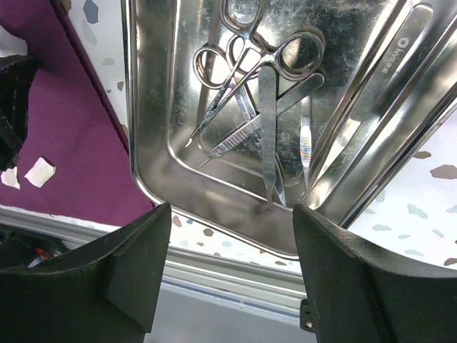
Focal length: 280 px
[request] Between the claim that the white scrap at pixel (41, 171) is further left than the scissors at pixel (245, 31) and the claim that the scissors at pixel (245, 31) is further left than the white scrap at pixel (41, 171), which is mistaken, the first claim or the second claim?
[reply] the second claim
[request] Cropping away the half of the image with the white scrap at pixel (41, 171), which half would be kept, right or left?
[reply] right
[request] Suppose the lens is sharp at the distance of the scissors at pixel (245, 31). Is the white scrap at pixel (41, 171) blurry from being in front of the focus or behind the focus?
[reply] behind the focus
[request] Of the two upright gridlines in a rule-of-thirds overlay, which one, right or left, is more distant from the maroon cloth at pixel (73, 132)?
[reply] right
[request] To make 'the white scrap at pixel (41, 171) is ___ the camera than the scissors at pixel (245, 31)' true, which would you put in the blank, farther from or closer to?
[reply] farther from
